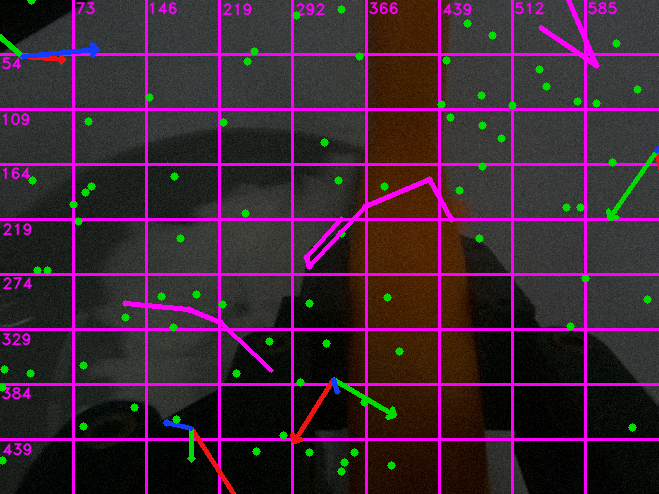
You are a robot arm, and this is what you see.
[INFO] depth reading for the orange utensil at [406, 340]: 8 cm.
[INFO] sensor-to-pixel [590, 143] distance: 16 cm.
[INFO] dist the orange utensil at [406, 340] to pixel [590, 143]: 13 cm.
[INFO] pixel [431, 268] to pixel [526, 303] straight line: 2 cm.
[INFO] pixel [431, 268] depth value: 8 cm.
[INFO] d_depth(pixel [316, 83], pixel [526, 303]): 13 cm.
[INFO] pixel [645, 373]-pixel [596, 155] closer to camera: Pixel [645, 373].
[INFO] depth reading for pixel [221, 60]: 22 cm.
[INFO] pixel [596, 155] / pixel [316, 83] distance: 12 cm.
